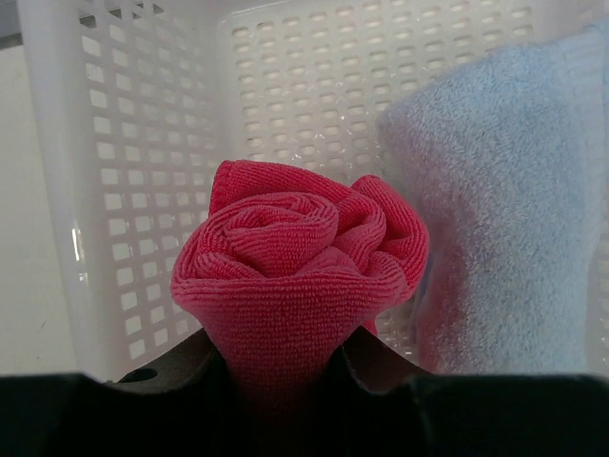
distance camera the point at (367,101)
In cm, please. Just the number.
=> 21.6
distance from camera to the point at (89,211) (cm)? Just the number.
=> 14.3
How far is the point at (438,57) from me, looking through this camera (cm)? Just the number.
=> 20.8
Find which of the point at (166,208) and the point at (323,238) lies farther from the camera.
=> point at (166,208)
Now determine: the point at (512,167) or the point at (165,74), which is farther from the camera?
=> point at (165,74)
Now find how far the point at (323,238) is from the point at (367,101). In cm, please. Just the number.
=> 13.3
Next, the distance between the point at (166,208) and the point at (89,211). In cm, please. Just the number.
=> 4.0
